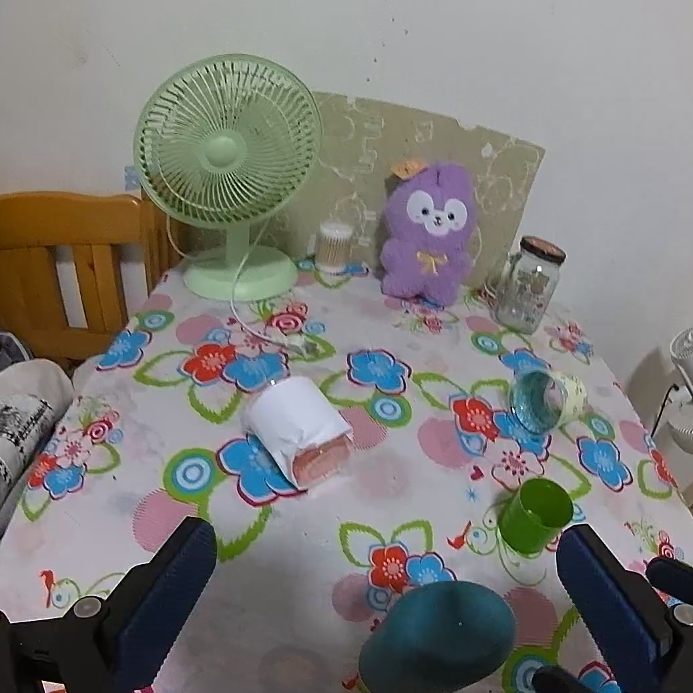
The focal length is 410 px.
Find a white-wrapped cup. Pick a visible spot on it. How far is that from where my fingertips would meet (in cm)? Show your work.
Where the fingertips would meet: at (383, 510), depth ≈ 13.1 cm
White-wrapped cup: at (296, 423), depth ≈ 30.2 cm
Ahead = object depth - fingertip depth = 30.2 - 13.1 = 17.1 cm
Right of the fingertips ≈ -6.5 cm
Down from the fingertips ≈ -2.0 cm
Straight-line distance = √(ahead² + right² + down²) = √(17.1² + (-6.5)² + (-2.0)²) = 18.4 cm
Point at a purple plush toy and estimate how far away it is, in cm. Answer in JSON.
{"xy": [430, 213], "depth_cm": 54.9}
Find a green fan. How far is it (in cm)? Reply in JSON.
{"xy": [229, 134], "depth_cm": 33.9}
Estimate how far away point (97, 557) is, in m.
0.237
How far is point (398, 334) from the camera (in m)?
0.535
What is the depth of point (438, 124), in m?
0.523
